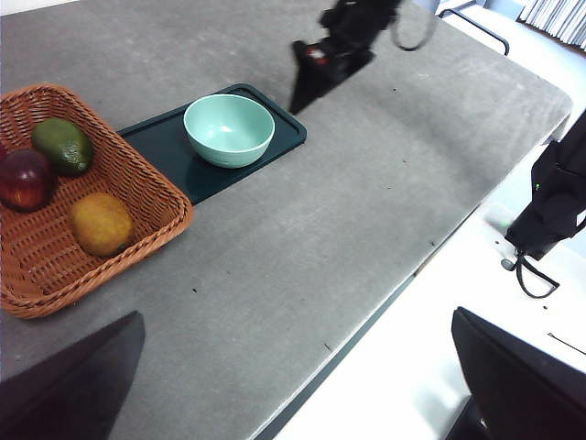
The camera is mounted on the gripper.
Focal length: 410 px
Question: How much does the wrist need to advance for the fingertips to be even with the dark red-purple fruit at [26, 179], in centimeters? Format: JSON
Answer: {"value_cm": 32.1}

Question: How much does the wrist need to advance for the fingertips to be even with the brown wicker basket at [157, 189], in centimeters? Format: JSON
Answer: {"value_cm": 34.4}

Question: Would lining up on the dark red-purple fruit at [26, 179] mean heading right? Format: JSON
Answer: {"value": false}

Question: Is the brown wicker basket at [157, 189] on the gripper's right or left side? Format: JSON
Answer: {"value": "left"}

